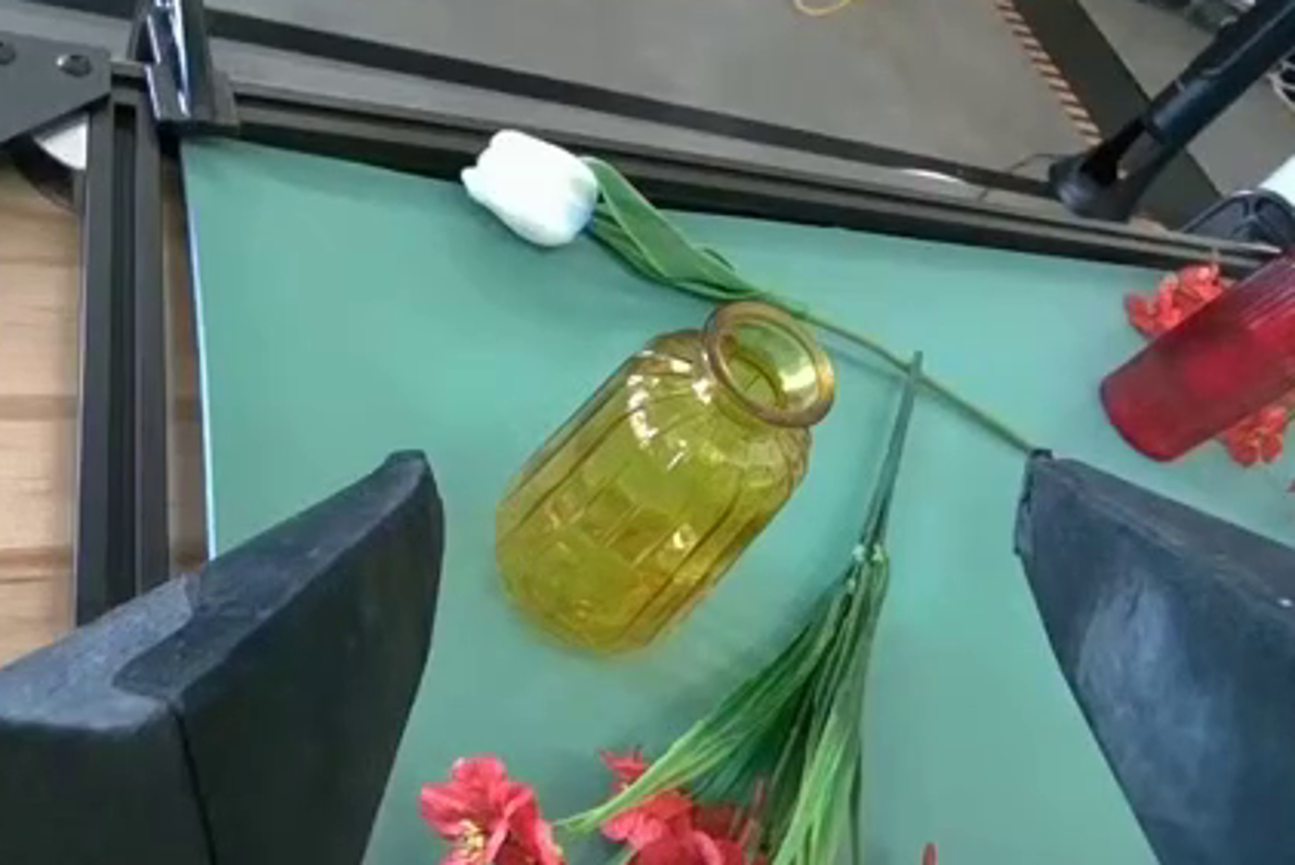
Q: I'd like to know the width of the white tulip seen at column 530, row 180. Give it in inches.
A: ~1.8 in
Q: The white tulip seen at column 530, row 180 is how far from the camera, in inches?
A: ~14.2 in
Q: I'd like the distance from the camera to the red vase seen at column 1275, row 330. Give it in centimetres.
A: ~43.9 cm
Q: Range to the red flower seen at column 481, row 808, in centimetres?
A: ~24.7 cm
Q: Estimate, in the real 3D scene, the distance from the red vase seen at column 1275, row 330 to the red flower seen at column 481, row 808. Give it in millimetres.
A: ~390 mm
